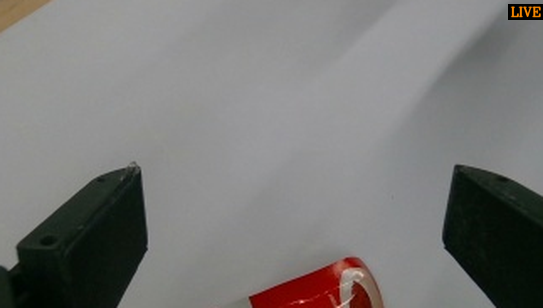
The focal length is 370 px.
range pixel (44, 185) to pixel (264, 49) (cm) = 17.8
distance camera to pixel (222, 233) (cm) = 20.3
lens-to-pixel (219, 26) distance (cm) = 29.3
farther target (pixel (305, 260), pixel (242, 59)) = pixel (242, 59)
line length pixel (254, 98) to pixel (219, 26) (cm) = 8.2
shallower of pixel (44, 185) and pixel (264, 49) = pixel (44, 185)
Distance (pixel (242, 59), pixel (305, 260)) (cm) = 15.4
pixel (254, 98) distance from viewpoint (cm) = 25.2
